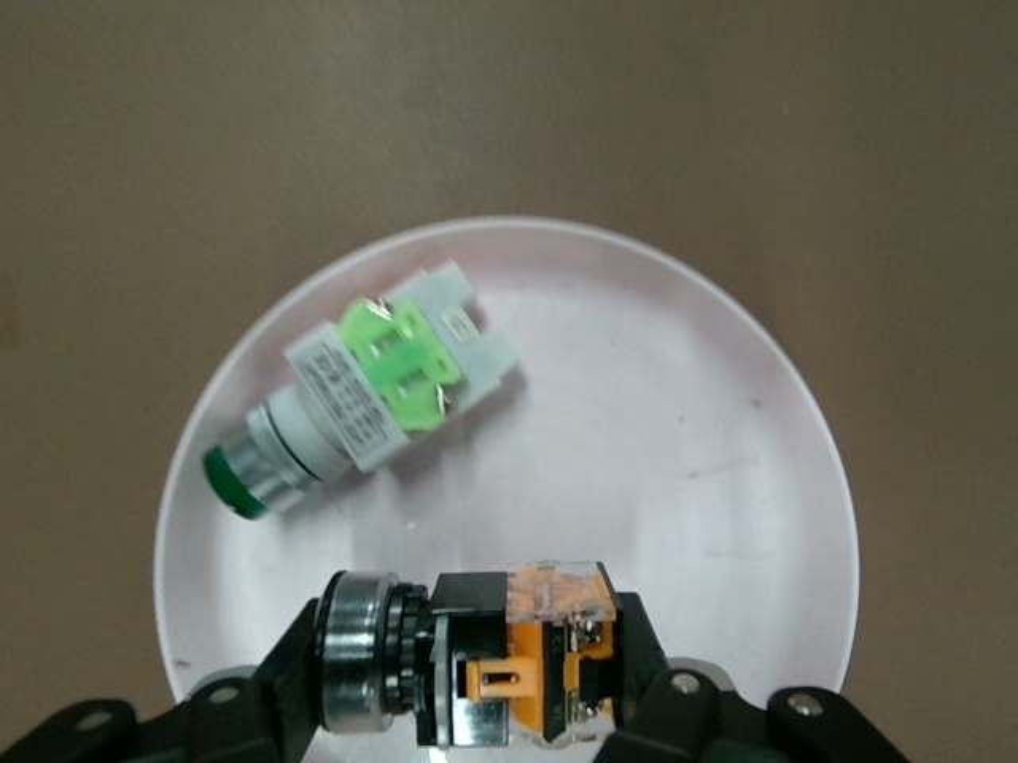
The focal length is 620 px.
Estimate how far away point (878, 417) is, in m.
0.181
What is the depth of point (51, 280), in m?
0.182
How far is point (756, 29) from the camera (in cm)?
18.7
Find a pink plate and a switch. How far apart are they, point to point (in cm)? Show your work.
Pink plate: at (748, 414), depth ~ 17.7 cm
Switch: at (517, 658), depth ~ 12.7 cm
Offset in the image plane ~ 8.2 cm
Depth offset = 17.7 - 12.7 = 5.0 cm
Total distance = sqrt(offset in the image plane**2 + depth offset**2) = sqrt(8.2**2 + 5.0**2) = 9.6 cm
